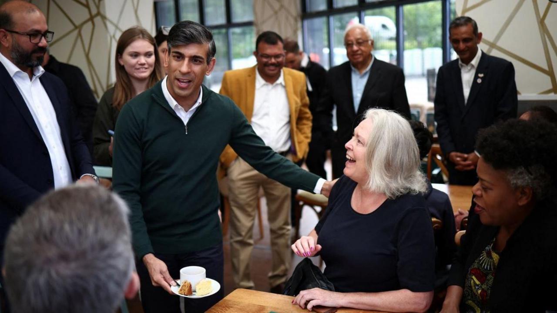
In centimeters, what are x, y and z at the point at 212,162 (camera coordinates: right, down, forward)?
(-29, 3, 229)

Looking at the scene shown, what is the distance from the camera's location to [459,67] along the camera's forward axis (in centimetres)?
400

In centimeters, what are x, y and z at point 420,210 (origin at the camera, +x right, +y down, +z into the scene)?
(52, 20, 188)

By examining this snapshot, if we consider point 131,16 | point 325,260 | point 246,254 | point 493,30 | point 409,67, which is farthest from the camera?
point 409,67

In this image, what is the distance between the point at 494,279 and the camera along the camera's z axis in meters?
1.75

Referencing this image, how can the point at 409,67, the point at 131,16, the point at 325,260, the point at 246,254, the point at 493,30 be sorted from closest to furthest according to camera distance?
the point at 325,260 → the point at 246,254 → the point at 493,30 → the point at 131,16 → the point at 409,67

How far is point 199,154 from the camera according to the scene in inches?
88.0

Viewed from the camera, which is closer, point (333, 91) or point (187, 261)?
point (187, 261)

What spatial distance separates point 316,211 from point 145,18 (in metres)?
2.88

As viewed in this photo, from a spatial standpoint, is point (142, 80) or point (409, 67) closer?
point (142, 80)

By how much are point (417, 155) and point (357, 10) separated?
25.6ft

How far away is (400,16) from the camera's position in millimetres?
8883

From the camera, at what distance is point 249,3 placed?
36.8ft

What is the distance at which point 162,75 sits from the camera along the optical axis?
124 inches

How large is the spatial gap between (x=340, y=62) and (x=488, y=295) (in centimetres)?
865

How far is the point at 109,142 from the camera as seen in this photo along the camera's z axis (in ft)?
10.0

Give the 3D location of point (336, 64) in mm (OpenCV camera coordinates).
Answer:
(1146, -1820, 10102)

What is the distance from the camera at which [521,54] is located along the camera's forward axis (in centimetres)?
452

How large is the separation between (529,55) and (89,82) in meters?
4.39

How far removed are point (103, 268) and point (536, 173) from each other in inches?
55.6

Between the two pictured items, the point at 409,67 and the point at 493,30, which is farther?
the point at 409,67

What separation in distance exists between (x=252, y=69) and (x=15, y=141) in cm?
200

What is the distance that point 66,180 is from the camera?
8.55 feet
